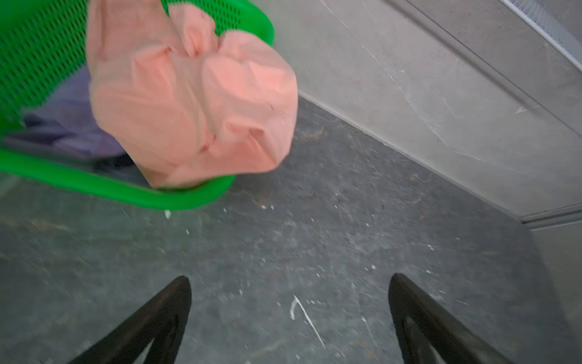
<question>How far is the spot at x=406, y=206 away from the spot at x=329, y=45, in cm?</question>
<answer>I'd say 35.7 centimeters.</answer>
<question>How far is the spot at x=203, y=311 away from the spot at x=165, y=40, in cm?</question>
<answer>I'd say 30.1 centimeters.</answer>
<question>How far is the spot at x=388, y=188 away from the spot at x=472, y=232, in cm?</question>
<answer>I'd say 26.7 centimeters.</answer>
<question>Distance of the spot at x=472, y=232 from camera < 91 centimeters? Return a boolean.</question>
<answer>true</answer>
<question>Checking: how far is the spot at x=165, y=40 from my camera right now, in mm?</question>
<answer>Around 242 millimeters.</answer>
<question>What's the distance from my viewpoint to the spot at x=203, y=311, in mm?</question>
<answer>That's 236 millimeters.</answer>
